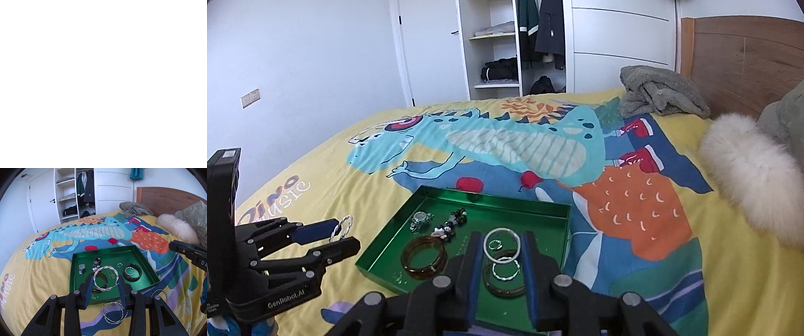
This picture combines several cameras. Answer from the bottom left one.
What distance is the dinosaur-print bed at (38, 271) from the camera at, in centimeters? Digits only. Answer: 28.8
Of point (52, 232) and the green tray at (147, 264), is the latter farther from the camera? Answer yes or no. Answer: No.
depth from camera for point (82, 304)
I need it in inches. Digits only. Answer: 2.4
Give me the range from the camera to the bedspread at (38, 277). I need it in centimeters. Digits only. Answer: 26.1
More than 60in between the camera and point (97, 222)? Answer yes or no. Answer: No.
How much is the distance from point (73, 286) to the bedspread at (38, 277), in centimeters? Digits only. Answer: 19.7
